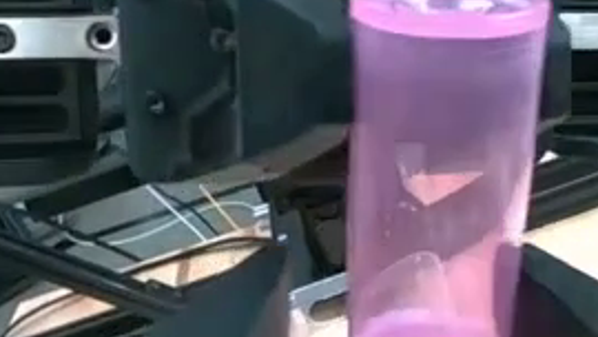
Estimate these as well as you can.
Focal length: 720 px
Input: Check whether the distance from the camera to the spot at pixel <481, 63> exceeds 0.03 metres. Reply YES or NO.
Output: YES
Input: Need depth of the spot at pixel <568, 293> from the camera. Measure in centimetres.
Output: ~8.4 centimetres
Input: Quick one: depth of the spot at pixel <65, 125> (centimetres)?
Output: ~16.4 centimetres
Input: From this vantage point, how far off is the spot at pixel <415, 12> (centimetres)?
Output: ~8.2 centimetres
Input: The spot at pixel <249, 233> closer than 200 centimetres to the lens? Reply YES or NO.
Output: YES
